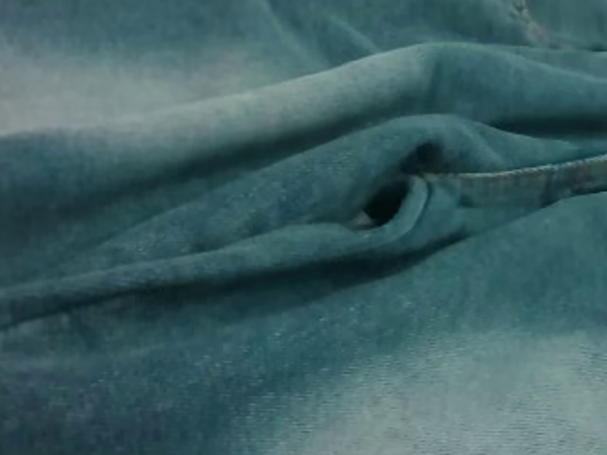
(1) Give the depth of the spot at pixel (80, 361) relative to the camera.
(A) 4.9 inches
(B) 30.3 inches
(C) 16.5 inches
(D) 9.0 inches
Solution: (D) 9.0 inches
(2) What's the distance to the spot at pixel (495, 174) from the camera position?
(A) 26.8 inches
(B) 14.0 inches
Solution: (B) 14.0 inches
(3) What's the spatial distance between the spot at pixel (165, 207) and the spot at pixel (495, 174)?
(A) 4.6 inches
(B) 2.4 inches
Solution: (A) 4.6 inches
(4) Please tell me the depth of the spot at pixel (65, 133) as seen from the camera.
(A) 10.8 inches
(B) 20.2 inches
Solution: (A) 10.8 inches
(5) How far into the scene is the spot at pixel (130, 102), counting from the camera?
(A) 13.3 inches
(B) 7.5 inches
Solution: (A) 13.3 inches
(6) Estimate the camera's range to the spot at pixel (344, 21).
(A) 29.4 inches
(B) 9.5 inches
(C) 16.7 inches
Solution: (C) 16.7 inches
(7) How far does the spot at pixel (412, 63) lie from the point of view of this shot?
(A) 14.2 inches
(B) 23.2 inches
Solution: (A) 14.2 inches
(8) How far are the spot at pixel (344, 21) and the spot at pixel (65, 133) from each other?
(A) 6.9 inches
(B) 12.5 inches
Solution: (A) 6.9 inches
